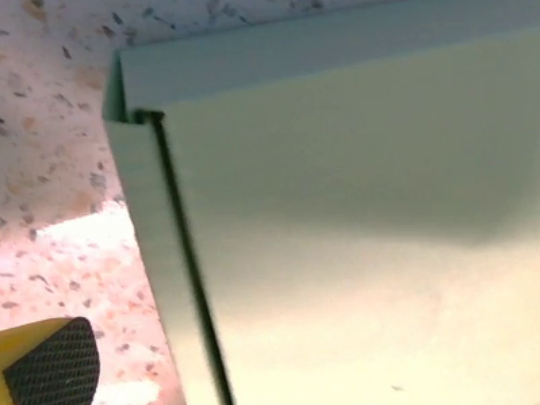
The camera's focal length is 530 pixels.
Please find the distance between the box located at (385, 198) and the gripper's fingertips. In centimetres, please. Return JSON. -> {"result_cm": 2.8}
